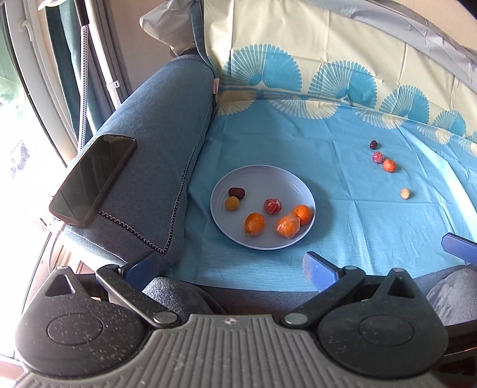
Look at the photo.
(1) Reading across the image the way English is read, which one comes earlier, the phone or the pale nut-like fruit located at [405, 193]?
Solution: the phone
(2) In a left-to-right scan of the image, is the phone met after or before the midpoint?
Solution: before
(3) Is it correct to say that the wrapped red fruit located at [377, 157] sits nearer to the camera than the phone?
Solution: no
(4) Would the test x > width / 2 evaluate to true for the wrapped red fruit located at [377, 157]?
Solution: yes
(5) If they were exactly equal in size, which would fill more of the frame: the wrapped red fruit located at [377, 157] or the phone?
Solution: the phone
